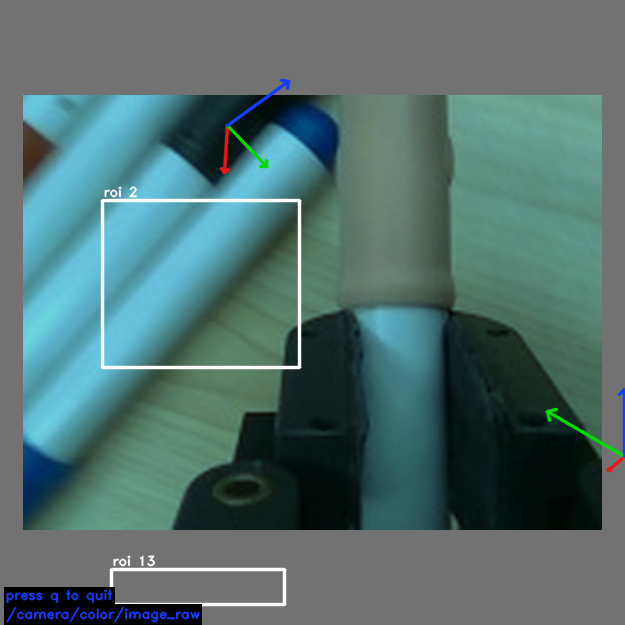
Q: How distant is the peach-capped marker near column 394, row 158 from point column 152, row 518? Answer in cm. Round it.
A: 10 cm
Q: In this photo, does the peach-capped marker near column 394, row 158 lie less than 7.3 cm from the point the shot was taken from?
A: No
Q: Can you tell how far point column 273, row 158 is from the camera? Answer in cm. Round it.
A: 15 cm
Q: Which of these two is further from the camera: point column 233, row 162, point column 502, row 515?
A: Point column 233, row 162
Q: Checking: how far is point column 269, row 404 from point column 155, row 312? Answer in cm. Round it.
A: 3 cm
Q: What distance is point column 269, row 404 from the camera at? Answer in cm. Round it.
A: 15 cm
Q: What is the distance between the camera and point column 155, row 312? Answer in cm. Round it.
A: 15 cm
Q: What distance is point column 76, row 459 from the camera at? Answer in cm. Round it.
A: 15 cm
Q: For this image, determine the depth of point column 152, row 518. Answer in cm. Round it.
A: 15 cm
